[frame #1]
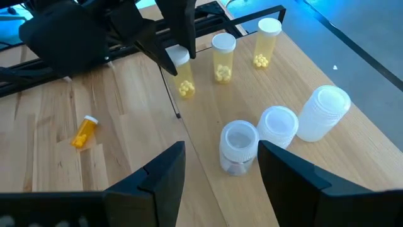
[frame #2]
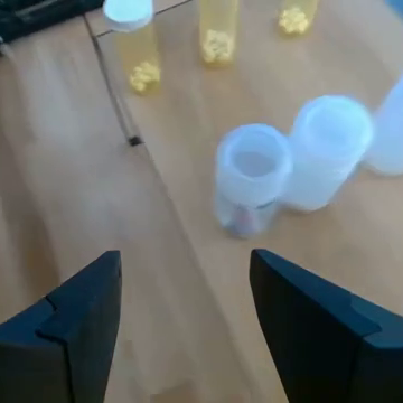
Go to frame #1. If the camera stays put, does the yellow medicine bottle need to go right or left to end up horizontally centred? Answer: left
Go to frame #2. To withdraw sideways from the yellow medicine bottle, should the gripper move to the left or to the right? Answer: right
